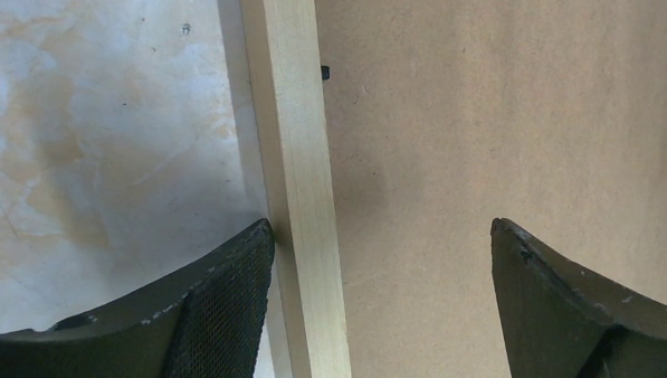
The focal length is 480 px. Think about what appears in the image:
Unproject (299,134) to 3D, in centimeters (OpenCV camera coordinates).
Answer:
(-1.0, -1.6, 14.3)

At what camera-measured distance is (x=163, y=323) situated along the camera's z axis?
0.079 m

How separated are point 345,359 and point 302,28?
0.111m

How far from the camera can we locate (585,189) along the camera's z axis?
0.801ft

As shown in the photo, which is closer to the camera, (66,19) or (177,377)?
(177,377)

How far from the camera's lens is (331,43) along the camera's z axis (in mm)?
146

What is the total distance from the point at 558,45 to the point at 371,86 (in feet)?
0.341

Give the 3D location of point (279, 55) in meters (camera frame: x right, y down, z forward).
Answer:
(-0.015, -0.037, 0.134)

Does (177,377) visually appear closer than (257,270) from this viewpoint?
Yes

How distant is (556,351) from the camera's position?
0.297ft

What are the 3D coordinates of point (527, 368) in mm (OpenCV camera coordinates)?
(45, 41, 108)

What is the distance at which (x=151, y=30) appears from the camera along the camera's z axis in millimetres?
125

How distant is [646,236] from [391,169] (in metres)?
0.229

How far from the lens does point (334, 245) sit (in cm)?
15.9

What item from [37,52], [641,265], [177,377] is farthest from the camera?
[641,265]

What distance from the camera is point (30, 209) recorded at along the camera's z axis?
0.121 meters

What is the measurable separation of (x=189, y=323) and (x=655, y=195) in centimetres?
31.3

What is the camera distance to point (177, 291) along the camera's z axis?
9.3 centimetres

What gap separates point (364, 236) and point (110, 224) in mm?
79

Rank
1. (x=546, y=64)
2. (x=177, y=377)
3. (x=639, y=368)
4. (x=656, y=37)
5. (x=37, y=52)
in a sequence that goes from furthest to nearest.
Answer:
(x=656, y=37) > (x=546, y=64) > (x=37, y=52) > (x=177, y=377) > (x=639, y=368)

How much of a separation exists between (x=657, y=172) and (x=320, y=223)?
25.2cm

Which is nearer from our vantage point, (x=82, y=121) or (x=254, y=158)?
(x=82, y=121)

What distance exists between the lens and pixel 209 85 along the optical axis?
0.136 m
